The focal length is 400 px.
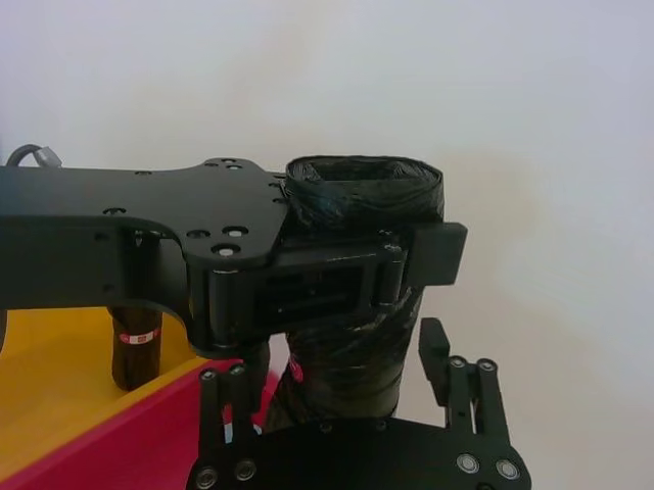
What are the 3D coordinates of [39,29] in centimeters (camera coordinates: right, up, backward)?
(-35.6, 27.1, -49.9)

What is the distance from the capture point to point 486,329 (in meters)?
0.247

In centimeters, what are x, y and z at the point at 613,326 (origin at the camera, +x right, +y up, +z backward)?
(14.9, -4.2, -20.6)

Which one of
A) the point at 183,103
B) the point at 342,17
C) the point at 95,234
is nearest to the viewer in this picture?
the point at 95,234

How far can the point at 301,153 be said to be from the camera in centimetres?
29.6

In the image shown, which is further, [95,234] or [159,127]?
[159,127]

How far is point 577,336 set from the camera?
21.7cm

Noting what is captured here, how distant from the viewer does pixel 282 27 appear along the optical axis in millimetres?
277

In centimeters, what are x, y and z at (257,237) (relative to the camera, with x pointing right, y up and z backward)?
(-1.5, 0.2, -9.0)

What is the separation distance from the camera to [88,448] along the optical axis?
0.286 metres

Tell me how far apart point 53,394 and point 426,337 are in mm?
386

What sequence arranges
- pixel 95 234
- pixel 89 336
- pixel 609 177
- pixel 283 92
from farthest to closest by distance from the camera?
pixel 89 336 > pixel 283 92 > pixel 609 177 > pixel 95 234

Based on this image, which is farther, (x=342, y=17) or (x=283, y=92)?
(x=283, y=92)

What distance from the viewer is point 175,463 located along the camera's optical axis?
1.145 ft

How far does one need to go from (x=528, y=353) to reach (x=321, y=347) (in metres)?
0.166

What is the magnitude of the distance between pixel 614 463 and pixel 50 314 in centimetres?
49.2

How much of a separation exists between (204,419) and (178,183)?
0.075 m

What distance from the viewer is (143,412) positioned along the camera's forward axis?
0.317 metres

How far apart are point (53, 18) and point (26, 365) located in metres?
0.396

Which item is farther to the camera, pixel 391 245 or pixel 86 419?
pixel 86 419

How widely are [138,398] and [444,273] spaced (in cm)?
29.9

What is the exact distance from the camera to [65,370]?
0.405 meters

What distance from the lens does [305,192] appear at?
0.106 meters
